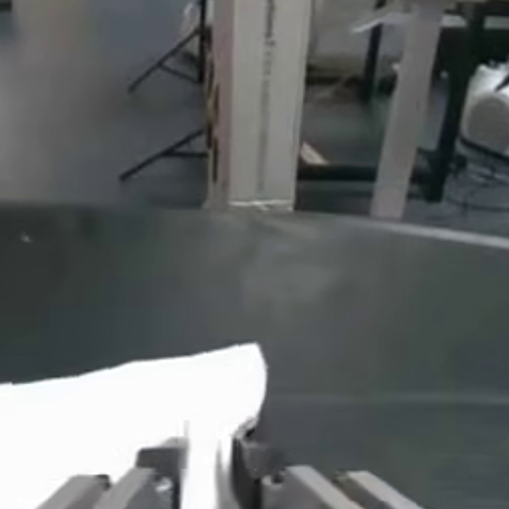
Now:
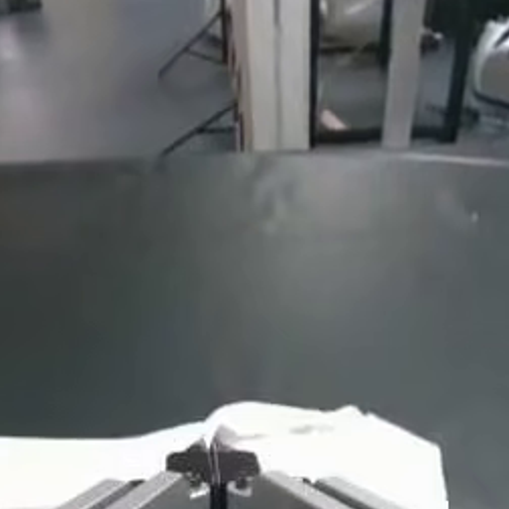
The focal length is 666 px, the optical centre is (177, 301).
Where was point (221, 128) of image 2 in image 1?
[191, 152]
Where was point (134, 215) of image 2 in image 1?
[21, 322]
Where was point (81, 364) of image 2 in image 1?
out of view
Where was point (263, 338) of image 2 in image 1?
out of view
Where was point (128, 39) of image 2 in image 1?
[99, 49]
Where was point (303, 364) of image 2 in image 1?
out of view
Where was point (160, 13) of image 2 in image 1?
[136, 26]
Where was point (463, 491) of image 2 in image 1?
out of view
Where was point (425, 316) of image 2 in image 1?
out of view
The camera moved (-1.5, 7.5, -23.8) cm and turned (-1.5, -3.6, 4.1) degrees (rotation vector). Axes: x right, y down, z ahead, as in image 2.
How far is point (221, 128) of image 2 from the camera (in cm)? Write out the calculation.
Match in image 1: (191, 152)
Lens distortion: small
Without the rotation = (191, 152) rotated by (1.5, 3.6, -4.1) degrees = (222, 131)
Disparity in y = 131 − 128 = 3 px, too small to triangulate
Estimated depth ≈ 261.9 cm
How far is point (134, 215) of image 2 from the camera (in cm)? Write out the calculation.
Match in image 1: (21, 322)
Lens distortion: small
Without the rotation = (21, 322) rotated by (1.5, 3.6, -4.1) degrees = (66, 314)
Disparity in y = 314 − 215 = 99 px
Pixels from centre = 314 − 301 = 13 px
Depth = (focal length × move down − pixels from centre × move ahead) ÷ disparity = (666 × 7.5 − 13 × (-23.8)) ÷ 99 = (4995 − (-309.4)) ÷ 99 = 5304.4 ÷ 99 = 53.6 cm
